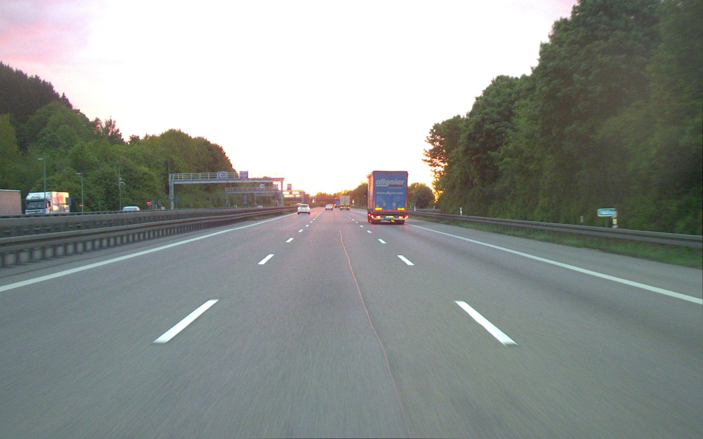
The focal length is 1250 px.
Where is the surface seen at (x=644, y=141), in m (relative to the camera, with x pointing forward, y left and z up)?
(54.84, -12.94, 3.19)

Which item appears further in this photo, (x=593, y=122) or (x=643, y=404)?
(x=593, y=122)

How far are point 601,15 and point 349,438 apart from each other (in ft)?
187

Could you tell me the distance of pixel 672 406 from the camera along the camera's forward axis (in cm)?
980

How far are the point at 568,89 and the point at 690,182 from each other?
14.0 meters

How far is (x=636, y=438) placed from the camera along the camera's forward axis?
841cm

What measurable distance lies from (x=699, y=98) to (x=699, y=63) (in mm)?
6010

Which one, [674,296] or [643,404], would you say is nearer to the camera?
[643,404]

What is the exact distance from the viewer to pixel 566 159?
73.0 m

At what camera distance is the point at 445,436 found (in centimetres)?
837

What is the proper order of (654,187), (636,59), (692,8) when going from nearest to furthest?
(692,8) < (654,187) < (636,59)

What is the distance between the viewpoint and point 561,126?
67.0 meters

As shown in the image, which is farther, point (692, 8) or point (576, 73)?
point (576, 73)

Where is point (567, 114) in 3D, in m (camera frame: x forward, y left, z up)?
(63.86, -11.13, 5.10)

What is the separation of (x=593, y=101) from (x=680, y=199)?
12.9 m

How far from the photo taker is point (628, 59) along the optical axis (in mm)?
60087

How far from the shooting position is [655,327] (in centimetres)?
1597

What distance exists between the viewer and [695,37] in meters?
42.0

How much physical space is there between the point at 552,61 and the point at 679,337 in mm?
49959

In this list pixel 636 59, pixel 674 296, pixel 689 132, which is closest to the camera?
pixel 674 296

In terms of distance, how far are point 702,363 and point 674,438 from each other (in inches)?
168

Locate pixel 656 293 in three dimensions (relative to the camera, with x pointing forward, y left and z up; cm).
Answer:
(2171, -532, -136)

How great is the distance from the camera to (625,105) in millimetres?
66214
